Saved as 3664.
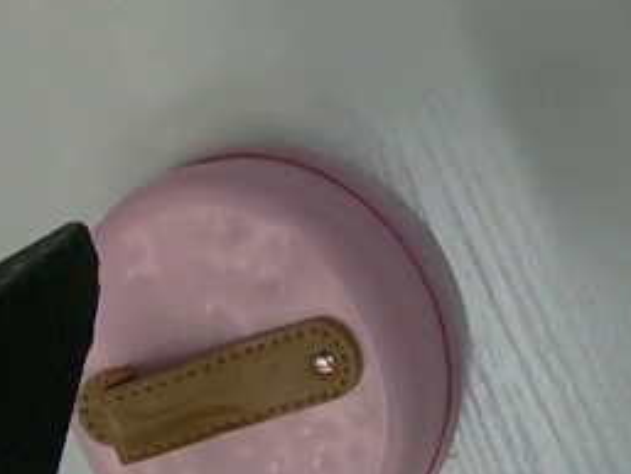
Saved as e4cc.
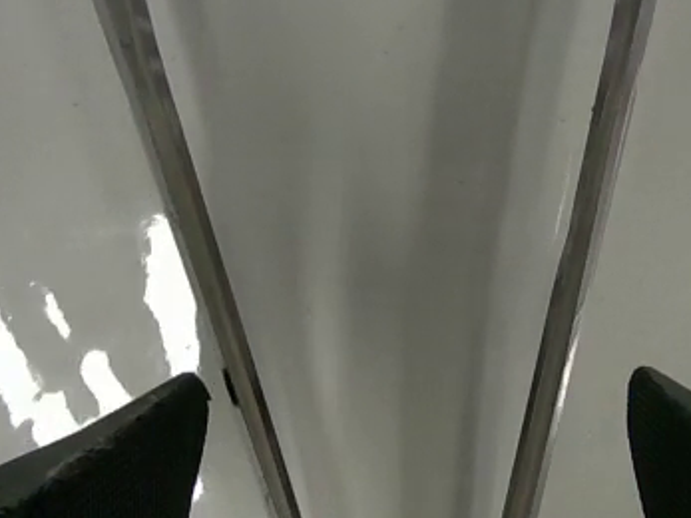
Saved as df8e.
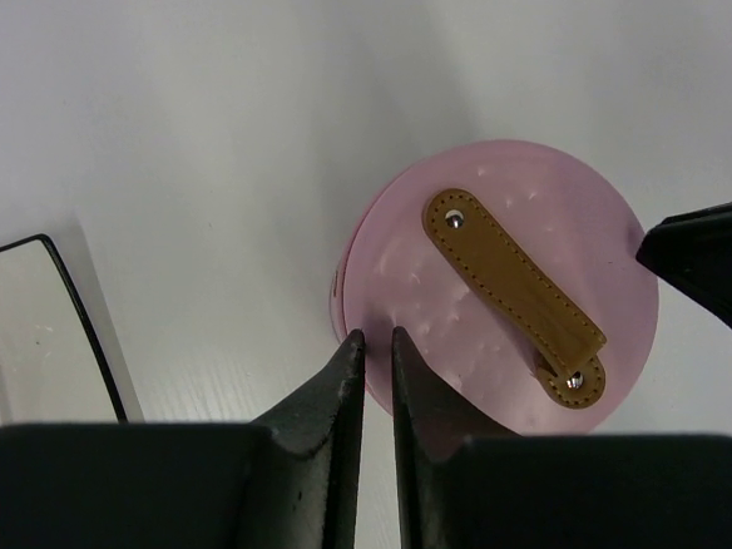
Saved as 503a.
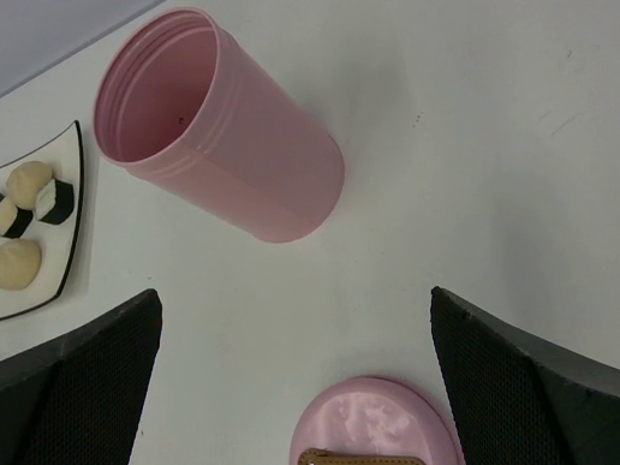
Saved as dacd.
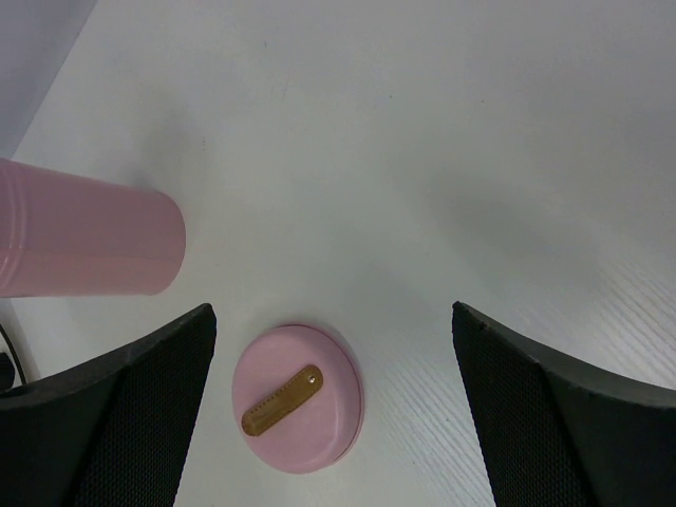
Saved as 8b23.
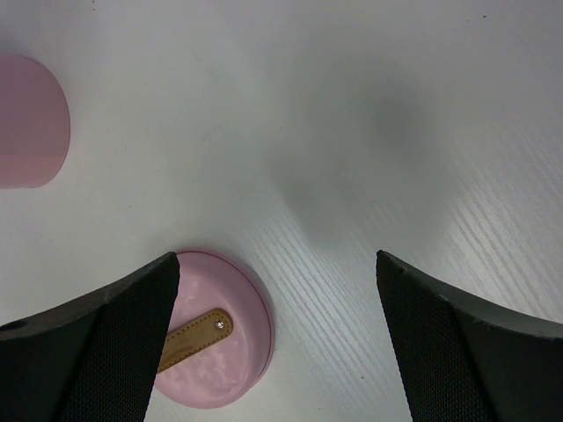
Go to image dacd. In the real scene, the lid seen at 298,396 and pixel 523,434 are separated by 8.5 in, point to point.
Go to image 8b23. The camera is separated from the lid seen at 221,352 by 8.5 in.
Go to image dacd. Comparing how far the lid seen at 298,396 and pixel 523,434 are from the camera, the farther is the lid seen at 298,396.
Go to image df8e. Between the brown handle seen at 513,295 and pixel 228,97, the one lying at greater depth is pixel 228,97.
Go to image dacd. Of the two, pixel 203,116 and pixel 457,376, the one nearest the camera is pixel 457,376.
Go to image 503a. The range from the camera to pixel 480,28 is 14.0 in.
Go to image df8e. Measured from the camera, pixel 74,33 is 11.8 in away.
